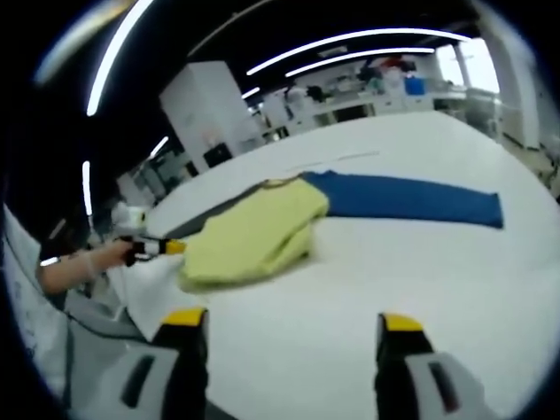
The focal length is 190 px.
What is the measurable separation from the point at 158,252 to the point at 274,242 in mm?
264

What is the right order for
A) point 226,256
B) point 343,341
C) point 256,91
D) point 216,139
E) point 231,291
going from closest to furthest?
1. point 343,341
2. point 231,291
3. point 226,256
4. point 216,139
5. point 256,91

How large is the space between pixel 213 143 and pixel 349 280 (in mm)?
2998

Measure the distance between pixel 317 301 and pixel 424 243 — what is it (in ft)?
0.50

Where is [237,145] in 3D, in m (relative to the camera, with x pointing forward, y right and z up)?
(2.753, -0.678, 1.017)

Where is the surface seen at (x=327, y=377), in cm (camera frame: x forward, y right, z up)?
(11.0, 4.1, -14.8)

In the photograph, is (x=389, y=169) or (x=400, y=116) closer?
(x=389, y=169)

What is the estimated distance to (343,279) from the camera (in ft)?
0.64

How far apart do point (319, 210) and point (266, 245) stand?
10.5cm

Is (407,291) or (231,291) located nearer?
(407,291)

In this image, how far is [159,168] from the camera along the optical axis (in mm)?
4518

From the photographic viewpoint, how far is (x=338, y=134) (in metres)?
0.70

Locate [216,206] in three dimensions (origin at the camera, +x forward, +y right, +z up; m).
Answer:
(0.574, -0.204, 0.012)

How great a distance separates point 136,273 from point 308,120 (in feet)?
7.71

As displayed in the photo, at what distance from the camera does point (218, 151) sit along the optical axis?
8.293ft

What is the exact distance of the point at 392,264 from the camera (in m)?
0.18

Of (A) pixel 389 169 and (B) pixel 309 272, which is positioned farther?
(A) pixel 389 169

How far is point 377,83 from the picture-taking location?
3746 millimetres

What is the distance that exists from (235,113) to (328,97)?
2.70 meters

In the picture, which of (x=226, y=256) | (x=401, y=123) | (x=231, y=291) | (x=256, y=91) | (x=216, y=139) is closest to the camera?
(x=231, y=291)

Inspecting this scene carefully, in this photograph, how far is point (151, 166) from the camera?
175.45 inches

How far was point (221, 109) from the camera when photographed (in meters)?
2.57

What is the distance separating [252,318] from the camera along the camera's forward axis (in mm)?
200
